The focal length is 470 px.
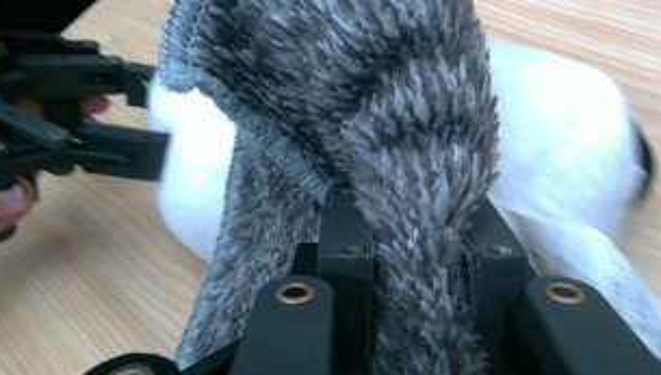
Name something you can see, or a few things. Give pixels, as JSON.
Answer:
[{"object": "white plush", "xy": [558, 126]}]

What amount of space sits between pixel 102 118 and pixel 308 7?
1.152 feet

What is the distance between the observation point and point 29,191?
0.23m

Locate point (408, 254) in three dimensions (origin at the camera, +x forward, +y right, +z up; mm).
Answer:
(78, 13, -11)

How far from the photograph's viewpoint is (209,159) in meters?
0.21

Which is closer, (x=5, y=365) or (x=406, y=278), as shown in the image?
(x=406, y=278)

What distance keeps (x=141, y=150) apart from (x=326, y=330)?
183mm

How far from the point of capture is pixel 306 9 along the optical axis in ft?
0.27

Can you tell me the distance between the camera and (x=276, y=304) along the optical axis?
0.224 ft

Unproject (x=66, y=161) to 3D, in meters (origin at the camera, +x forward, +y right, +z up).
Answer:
(0.211, -0.114, 0.011)

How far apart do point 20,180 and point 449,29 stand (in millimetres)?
220

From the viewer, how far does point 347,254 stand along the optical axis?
77 millimetres

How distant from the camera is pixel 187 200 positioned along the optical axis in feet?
0.71

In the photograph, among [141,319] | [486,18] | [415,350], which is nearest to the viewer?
[415,350]

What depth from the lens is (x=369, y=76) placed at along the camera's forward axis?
3.31 inches

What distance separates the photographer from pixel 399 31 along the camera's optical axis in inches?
3.16

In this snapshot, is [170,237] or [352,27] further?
[170,237]

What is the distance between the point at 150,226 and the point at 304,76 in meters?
0.26
